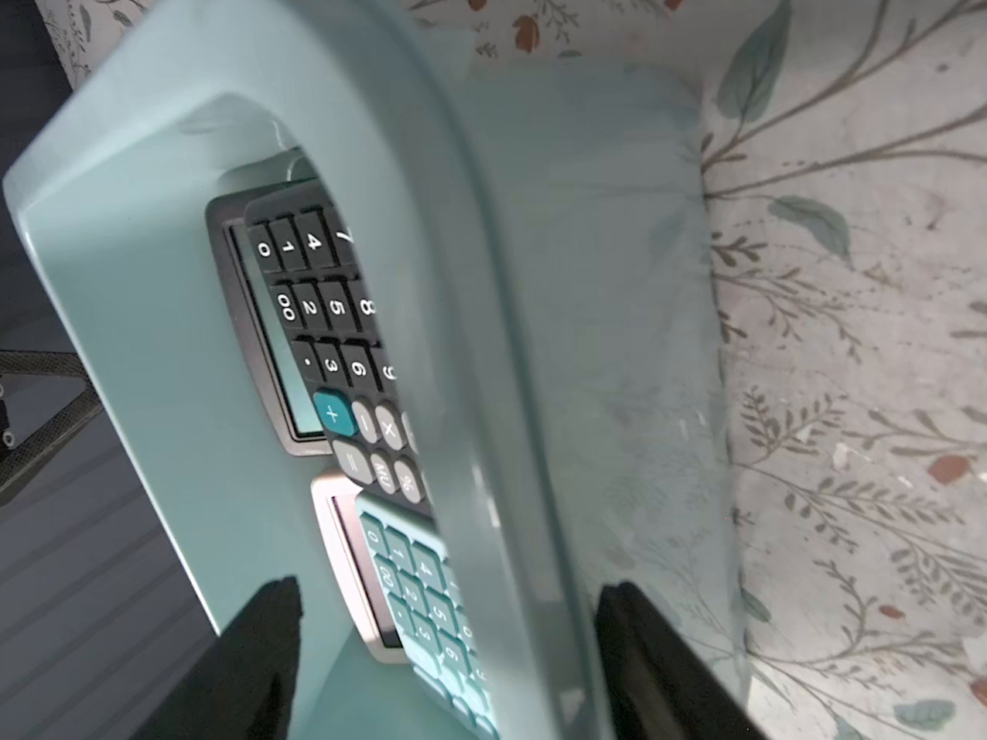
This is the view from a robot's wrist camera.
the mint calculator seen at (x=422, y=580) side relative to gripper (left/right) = Left.
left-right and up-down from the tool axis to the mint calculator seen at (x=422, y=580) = Left: 1.3 centimetres, down: 9.5 centimetres.
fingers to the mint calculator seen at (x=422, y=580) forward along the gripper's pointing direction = 7.9 centimetres.
